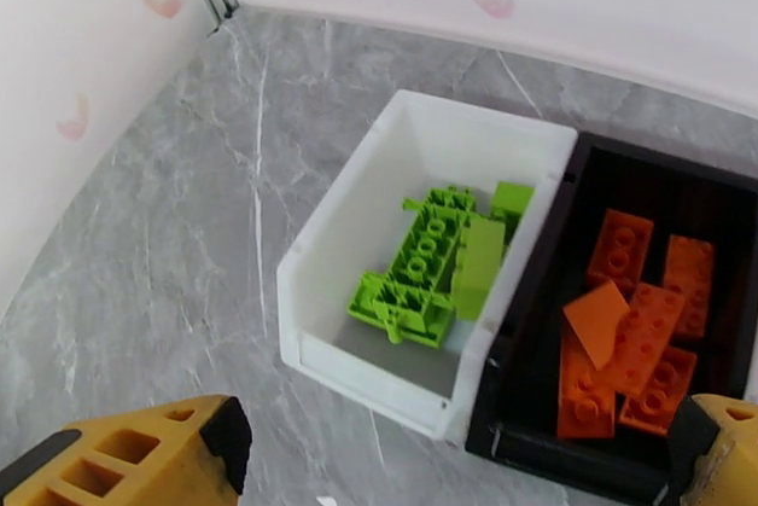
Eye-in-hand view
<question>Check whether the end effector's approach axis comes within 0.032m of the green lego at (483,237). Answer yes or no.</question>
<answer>No</answer>
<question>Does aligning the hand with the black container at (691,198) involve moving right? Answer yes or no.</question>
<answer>Yes</answer>
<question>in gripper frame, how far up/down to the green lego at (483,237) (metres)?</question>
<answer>Down 0.07m</answer>
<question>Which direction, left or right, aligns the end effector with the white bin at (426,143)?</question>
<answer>Left</answer>
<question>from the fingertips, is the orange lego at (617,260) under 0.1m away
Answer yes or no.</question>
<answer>No</answer>
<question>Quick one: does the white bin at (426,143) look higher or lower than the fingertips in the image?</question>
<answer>Higher</answer>
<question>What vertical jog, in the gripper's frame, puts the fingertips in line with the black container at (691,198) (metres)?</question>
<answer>Down 0.05m</answer>
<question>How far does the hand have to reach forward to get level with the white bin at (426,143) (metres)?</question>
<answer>0.26m</answer>
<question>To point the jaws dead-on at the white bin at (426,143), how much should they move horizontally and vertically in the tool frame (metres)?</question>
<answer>Left 0.02m, down 0.05m</answer>
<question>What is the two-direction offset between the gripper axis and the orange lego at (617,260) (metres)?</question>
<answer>Right 0.10m, down 0.09m</answer>
